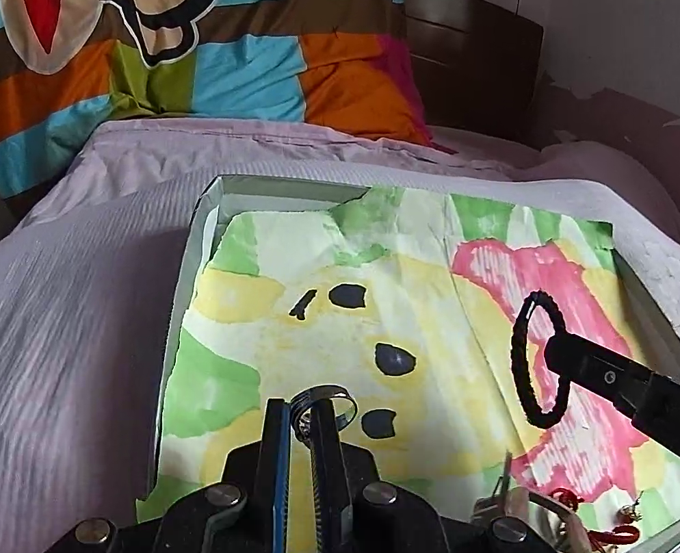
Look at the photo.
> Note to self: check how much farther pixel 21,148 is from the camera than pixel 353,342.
572 millimetres
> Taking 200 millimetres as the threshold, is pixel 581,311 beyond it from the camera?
Yes
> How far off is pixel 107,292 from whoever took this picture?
203 millimetres
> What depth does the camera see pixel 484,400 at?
206 millimetres
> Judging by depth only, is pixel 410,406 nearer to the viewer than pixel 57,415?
No
